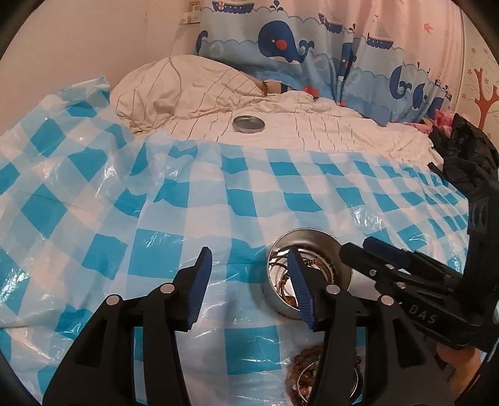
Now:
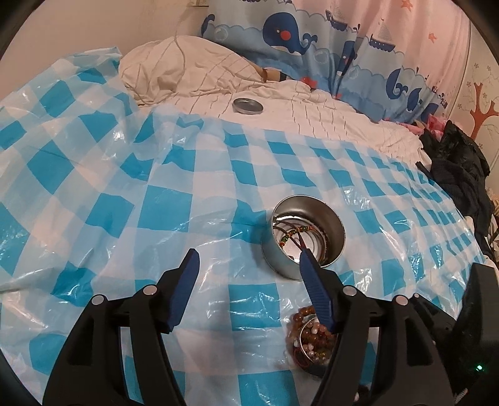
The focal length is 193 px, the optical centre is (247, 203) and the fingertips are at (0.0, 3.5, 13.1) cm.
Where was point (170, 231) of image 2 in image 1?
[161, 277]
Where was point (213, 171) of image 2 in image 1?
[208, 205]
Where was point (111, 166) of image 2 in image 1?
[105, 204]
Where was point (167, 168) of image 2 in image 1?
[159, 207]
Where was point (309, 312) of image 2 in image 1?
[312, 352]
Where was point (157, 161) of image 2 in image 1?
[148, 198]
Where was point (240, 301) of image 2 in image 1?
[236, 345]
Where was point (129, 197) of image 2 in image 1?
[123, 237]
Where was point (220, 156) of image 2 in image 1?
[215, 187]
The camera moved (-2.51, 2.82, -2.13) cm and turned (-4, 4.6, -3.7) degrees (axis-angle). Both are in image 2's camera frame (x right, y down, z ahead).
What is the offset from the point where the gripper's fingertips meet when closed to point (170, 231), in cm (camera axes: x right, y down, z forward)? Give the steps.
In image 1: (161, 277)
Lens distortion: too large to triangulate
Depth ≈ 18.8 cm
Right of the camera ≈ -8.1 cm
Down from the camera ≈ 2.9 cm
From the fingertips = (right, down, depth) - fingertips = (-8.1, 2.9, 18.8) - (0.0, 3.5, 13.1) = (-8.1, -0.6, 5.7) cm
Between the fingers? no
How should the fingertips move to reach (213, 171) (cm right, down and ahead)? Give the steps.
In image 1: (208, 205)
Lens distortion: small
Corrected for the turn = (208, 205) rotated by (4, -4.6, 3.7) degrees = (192, 188)
Disparity in x = 192 - 213 = -21 px
Pixels from centre = 192 - 247 = -55 px
Depth = (focal length * move right - pixels from centre * move ahead) / disparity = (193 * (-2.51) - (-55) * (-2.13)) / (-21) = (-484.43 - 117.15) / (-21) = -601.58 / (-21) = 28.6 cm
Right of the camera ≈ -5.2 cm
Down from the camera ≈ -4.9 cm
From the fingertips = (right, down, depth) - fingertips = (-5.2, -4.9, 28.6) - (0.0, 3.5, 13.1) = (-5.2, -8.4, 15.5) cm
Between the fingers? no
